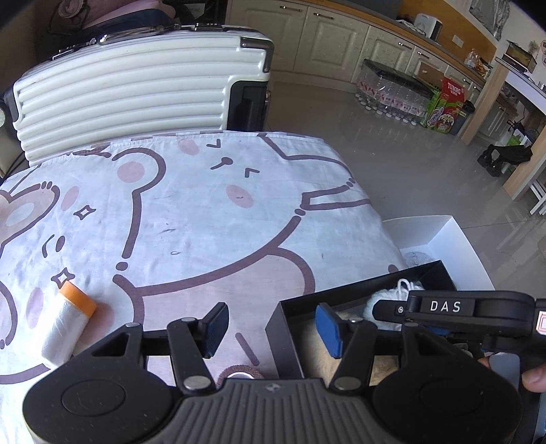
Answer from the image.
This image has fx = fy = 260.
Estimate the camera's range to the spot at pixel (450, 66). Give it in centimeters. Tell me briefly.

In camera coordinates, the spot at pixel (450, 66) has a depth of 104.3 cm.

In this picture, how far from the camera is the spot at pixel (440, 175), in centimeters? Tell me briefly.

Measured from the camera, the spot at pixel (440, 175) is 88.4 cm away.

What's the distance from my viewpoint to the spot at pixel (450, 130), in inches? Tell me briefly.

From the lens, the spot at pixel (450, 130) is about 49.5 in away.

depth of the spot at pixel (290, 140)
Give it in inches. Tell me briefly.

The z-distance from the camera to the spot at pixel (290, 140) is 16.9 in.

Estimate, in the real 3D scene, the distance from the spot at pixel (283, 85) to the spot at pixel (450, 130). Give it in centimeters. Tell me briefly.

Going straight from the spot at pixel (283, 85) to the spot at pixel (450, 130) covers 115.4 cm.

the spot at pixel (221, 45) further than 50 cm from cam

No.

